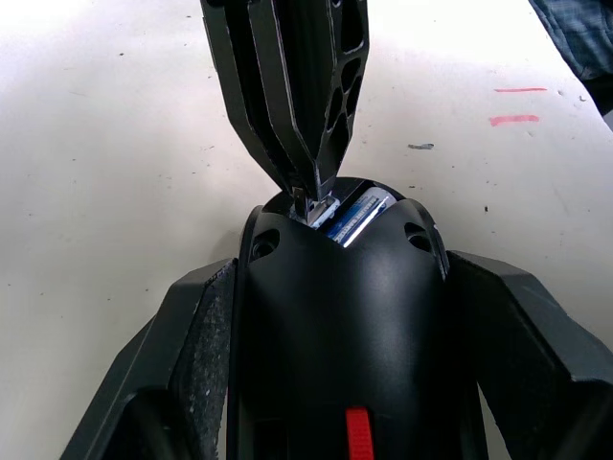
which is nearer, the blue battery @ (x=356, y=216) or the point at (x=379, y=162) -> blue battery @ (x=356, y=216)
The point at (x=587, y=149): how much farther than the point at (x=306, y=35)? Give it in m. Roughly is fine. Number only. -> 0.07
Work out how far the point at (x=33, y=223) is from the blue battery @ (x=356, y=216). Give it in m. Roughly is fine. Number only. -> 0.12
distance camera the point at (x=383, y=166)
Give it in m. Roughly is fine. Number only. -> 0.14
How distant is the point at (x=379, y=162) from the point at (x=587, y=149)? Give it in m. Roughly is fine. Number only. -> 0.08
